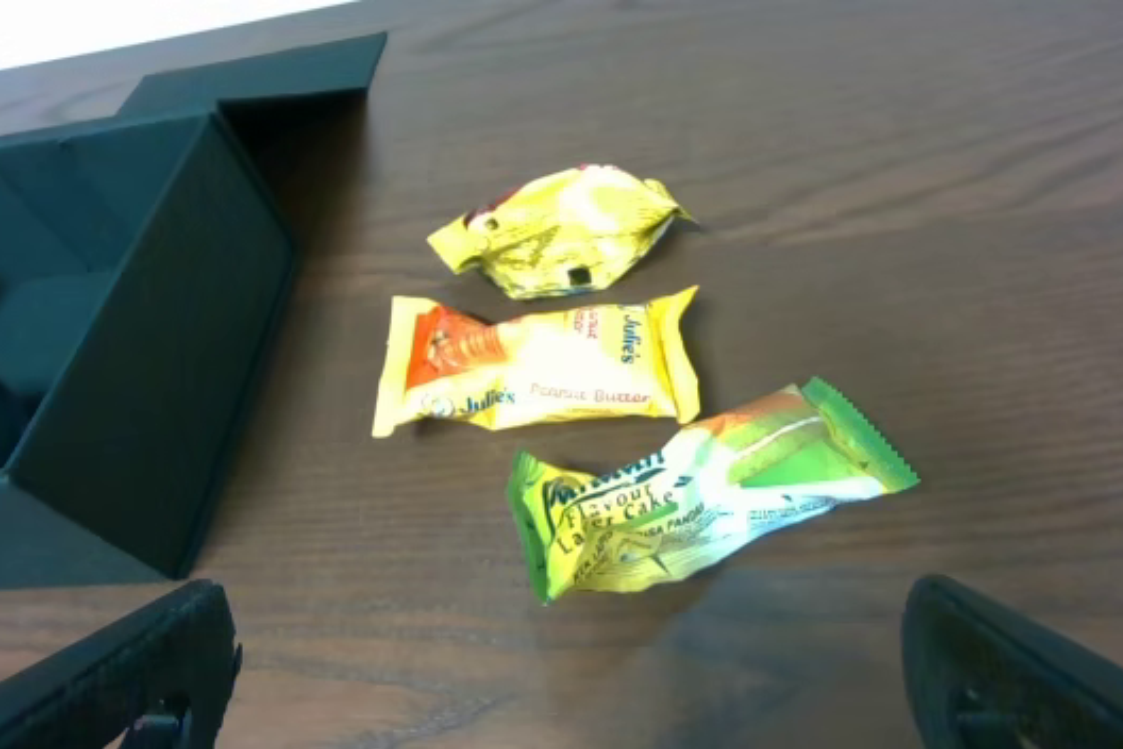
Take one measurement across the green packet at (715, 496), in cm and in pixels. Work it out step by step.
Actual size: about 4.2 cm
Endpoints: (696, 422), (729, 552)
Apparent size = sqrt((729 - 696)^2 + (552 - 422)^2) = 134 px
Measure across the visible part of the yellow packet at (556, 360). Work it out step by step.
Actual size: about 11.3 cm
Endpoints: (385, 367), (685, 355)
Apparent size = sqrt((685 - 385)^2 + (367 - 355)^2) = 300 px
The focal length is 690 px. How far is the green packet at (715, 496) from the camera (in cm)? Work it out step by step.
Depth = focal length * actual size / apparent size = 690 * 4.2 / 134 = 21.6 cm
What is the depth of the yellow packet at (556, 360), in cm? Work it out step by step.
Depth = focal length * actual size / apparent size = 690 * 11.3 / 300 = 26.0 cm
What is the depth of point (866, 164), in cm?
31.8
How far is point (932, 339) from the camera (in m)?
0.25
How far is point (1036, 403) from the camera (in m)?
0.23
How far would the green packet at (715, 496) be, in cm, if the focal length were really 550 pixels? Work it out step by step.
Depth = focal length * actual size / apparent size = 550 * 4.2 / 134 = 17.2 cm
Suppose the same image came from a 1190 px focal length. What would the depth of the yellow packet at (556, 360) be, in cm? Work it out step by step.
Depth = focal length * actual size / apparent size = 1190 * 11.3 / 300 = 44.8 cm
